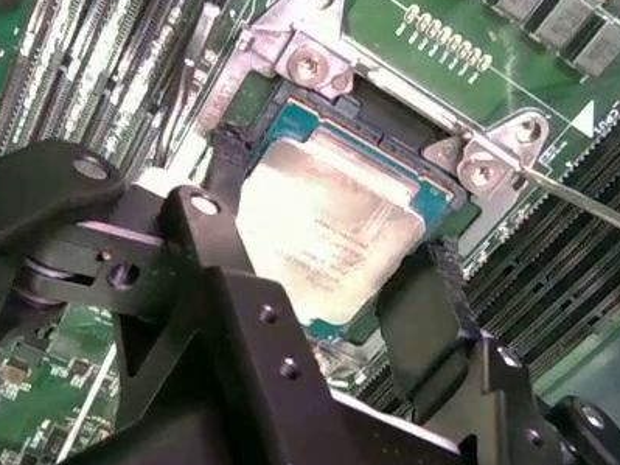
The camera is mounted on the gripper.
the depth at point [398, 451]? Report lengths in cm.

Maybe 8.5 cm.

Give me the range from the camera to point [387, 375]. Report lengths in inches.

The camera is 7.1 in from point [387, 375].

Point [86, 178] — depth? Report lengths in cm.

About 9.8 cm.

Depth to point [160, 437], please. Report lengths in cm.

Roughly 6.6 cm from the viewpoint.

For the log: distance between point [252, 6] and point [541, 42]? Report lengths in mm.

Somewhere around 61 mm.

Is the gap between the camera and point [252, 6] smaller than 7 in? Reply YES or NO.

YES

